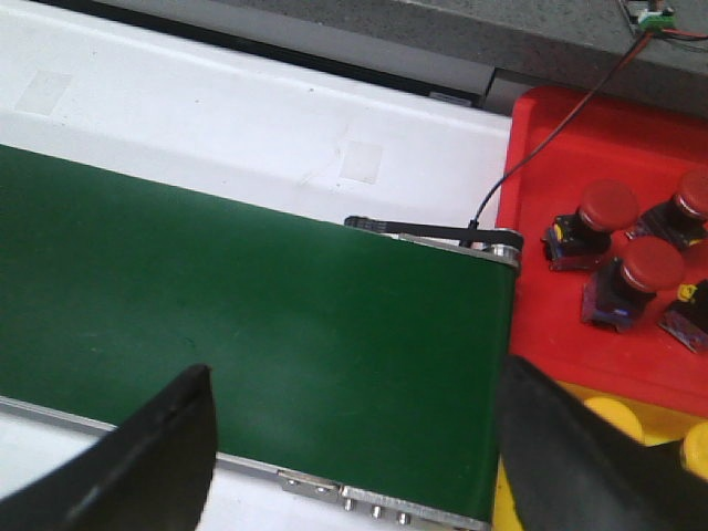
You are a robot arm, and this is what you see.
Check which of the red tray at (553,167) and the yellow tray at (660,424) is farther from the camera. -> the red tray
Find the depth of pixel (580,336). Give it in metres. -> around 0.391 m
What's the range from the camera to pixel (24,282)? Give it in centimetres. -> around 31.4 cm
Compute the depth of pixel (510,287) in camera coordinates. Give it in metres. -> around 0.335 m
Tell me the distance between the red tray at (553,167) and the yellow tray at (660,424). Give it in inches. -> around 8.4 in
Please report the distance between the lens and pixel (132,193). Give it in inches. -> around 13.6 in
